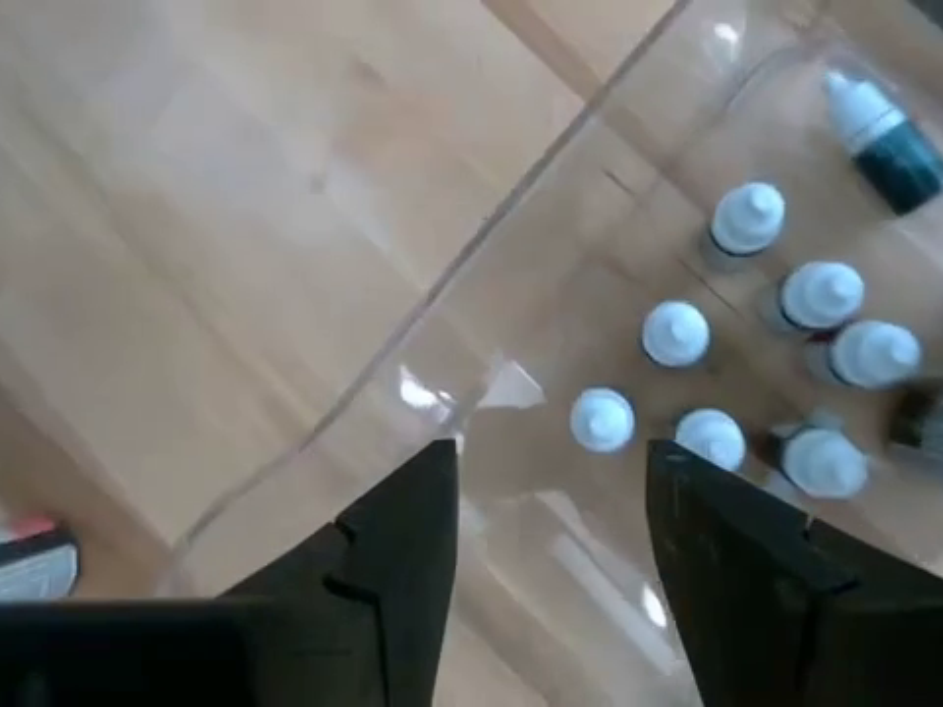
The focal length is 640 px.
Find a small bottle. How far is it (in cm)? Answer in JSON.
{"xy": [904, 167], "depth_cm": 18.6}
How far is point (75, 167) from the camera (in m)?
0.252
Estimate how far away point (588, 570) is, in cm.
21.2
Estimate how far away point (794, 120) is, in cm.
20.5
